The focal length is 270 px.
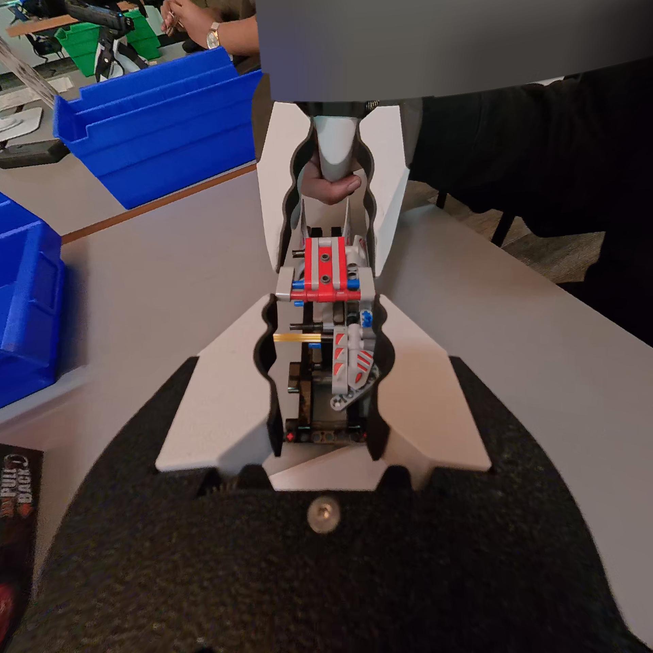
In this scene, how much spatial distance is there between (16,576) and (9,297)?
1.000 feet

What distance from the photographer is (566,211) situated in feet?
0.98

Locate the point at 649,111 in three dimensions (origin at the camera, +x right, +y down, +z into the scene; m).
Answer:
(0.260, -0.173, 0.220)

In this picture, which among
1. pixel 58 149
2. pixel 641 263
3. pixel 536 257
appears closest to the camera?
pixel 641 263

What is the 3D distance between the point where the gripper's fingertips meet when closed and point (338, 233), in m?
0.09

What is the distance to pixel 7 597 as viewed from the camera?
153 mm

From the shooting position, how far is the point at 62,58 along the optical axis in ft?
7.48

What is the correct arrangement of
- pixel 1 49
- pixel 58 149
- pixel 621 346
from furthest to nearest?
pixel 1 49, pixel 58 149, pixel 621 346

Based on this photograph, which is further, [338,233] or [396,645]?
[338,233]

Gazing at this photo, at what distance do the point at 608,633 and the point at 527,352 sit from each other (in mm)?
204

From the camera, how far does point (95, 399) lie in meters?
0.23

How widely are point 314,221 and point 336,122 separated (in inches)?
6.05

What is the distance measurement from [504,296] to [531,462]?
0.22 metres

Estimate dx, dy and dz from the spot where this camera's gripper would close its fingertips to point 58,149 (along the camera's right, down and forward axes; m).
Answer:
(-0.530, -0.336, 0.390)

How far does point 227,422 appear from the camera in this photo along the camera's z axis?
71 millimetres

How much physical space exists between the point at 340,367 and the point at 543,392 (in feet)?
0.51

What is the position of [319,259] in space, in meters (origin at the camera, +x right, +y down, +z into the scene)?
(-0.004, -0.039, 0.162)

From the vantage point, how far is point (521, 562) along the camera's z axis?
45 mm

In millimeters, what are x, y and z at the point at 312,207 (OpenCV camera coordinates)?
(-18, -152, 351)

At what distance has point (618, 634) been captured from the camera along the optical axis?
0.134 ft

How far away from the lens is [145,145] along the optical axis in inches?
14.06

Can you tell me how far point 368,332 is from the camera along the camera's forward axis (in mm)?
148

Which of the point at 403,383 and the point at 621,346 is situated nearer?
the point at 403,383

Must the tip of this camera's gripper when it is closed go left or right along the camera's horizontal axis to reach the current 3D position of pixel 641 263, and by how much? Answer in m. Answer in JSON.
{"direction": "right", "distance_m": 0.265}

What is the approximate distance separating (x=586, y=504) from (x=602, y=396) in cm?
7.3

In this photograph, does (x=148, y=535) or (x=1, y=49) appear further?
(x=1, y=49)

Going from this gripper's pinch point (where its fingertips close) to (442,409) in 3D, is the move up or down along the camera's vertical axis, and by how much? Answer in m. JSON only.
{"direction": "down", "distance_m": 0.037}
